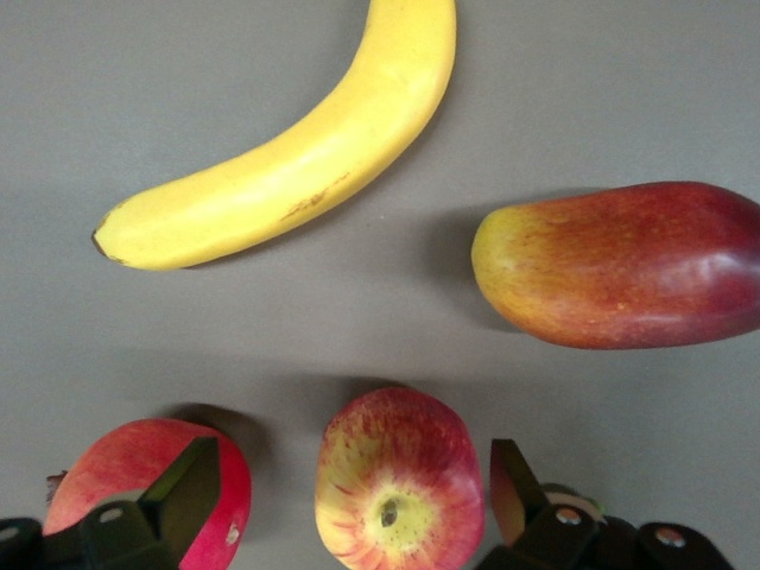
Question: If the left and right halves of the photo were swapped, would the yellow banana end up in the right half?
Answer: Yes.

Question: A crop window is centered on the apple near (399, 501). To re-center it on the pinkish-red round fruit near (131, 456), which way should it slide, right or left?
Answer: Left.

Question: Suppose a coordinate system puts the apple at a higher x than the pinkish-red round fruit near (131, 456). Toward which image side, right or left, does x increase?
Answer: Right.

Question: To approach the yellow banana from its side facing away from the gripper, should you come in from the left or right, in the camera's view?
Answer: Left.

